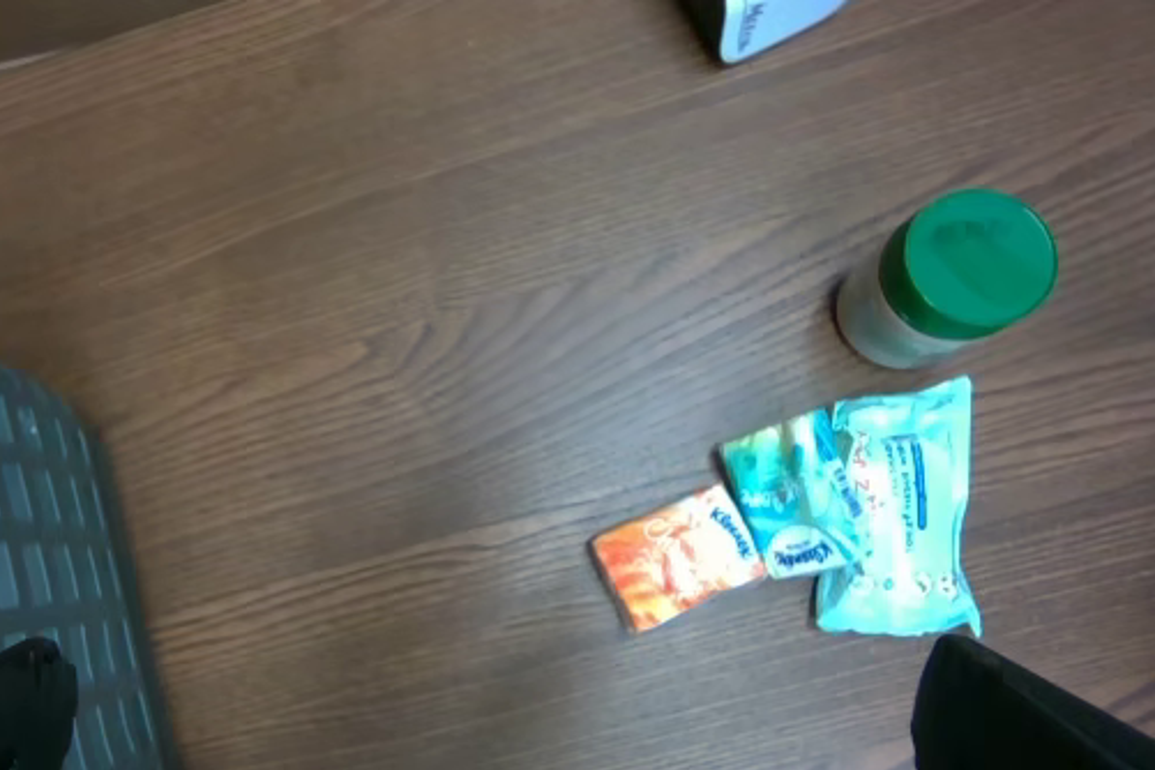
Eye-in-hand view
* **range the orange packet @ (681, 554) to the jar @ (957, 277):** 177 millimetres
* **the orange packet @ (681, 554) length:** 73 millimetres
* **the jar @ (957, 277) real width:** 63 millimetres
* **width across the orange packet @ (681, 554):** 48 millimetres
